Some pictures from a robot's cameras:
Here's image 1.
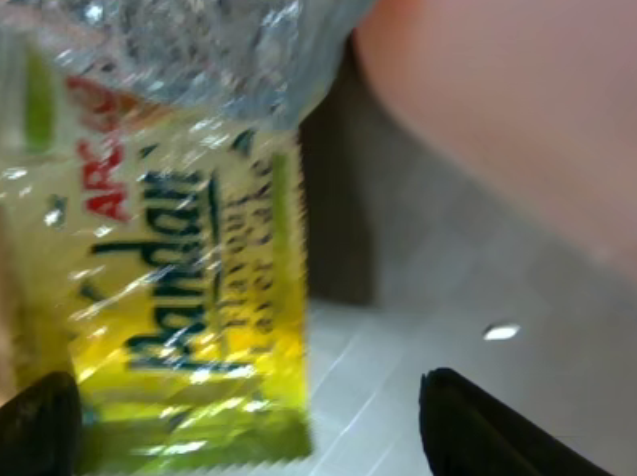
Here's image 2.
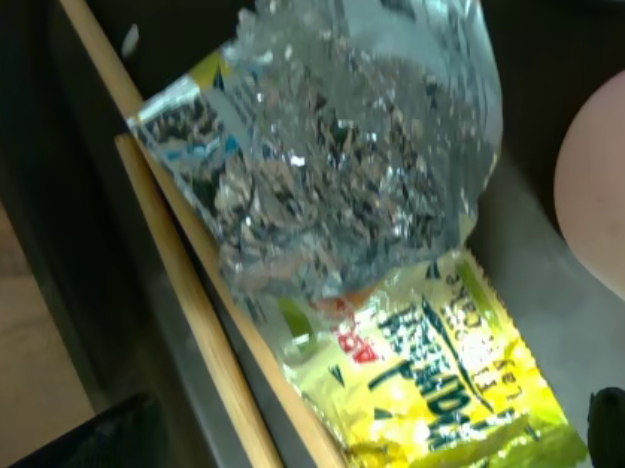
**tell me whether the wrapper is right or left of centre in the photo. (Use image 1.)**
left

